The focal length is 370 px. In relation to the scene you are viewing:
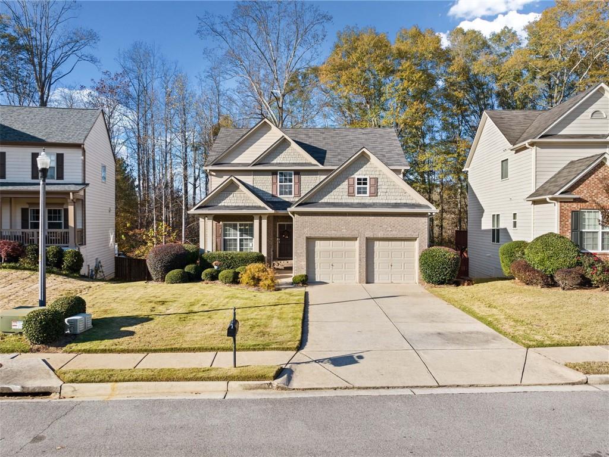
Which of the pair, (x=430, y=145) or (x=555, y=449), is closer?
(x=555, y=449)

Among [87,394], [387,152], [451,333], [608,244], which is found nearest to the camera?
[87,394]

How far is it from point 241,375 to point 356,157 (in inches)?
523

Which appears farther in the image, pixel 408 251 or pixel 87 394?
pixel 408 251

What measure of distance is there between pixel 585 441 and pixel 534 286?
1156 cm

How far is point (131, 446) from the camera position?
4773mm

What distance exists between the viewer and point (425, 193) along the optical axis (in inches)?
1333

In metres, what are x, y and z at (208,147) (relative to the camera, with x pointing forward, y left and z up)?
(34.74, 9.12, 7.72)

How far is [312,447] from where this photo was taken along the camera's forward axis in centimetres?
474

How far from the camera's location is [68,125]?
22.2 meters

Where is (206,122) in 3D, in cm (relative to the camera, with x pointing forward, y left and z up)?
(3518, 941, 1022)

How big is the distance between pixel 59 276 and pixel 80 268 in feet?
5.93

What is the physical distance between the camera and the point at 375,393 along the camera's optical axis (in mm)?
6318

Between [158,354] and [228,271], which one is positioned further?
[228,271]

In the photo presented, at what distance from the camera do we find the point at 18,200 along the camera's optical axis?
21112 millimetres

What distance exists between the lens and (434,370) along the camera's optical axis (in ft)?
23.5

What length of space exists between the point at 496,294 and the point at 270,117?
84.8ft

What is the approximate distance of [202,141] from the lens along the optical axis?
34803 mm

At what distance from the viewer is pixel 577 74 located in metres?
29.7

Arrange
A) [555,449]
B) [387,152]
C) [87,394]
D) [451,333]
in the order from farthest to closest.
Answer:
[387,152], [451,333], [87,394], [555,449]

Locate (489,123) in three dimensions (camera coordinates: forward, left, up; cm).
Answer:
(2249, -1137, 646)

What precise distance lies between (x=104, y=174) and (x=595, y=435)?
28.0 m

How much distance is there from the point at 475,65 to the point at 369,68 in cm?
937
